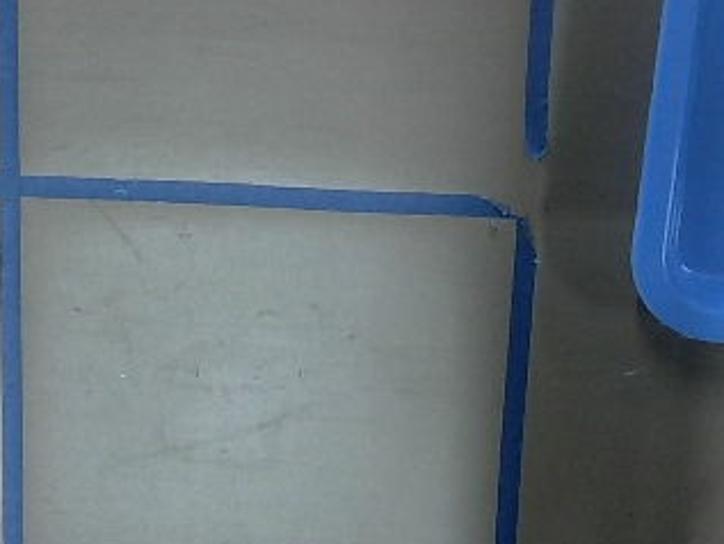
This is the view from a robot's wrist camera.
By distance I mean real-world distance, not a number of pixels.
<question>What's the straight distance from the spot at (562,362) over to the spot at (517,163)?</question>
<answer>The distance is about 9.6 cm.</answer>
<question>Depth estimate for the spot at (256,5), please.</question>
<answer>Looks like 47.5 cm.</answer>
<question>Estimate depth: the spot at (94,542).</question>
<answer>Approximately 52.6 cm.</answer>
<question>So how far away from us is the spot at (562,362) in this picture?</question>
<answer>It's about 49.6 cm away.</answer>
<question>Quick one: depth of the spot at (435,284)?</question>
<answer>It's about 49.2 cm away.</answer>
<question>How far from the camera would you say the spot at (517,163) is?</question>
<answer>The spot at (517,163) sits about 48.0 cm away.</answer>
<question>How far is the spot at (480,72) from where the picture was taken?</question>
<answer>Roughly 47.4 cm from the viewpoint.</answer>
<question>What's the straight distance from the spot at (435,284) over to the spot at (256,5)?</question>
<answer>Somewhere around 15.1 cm.</answer>
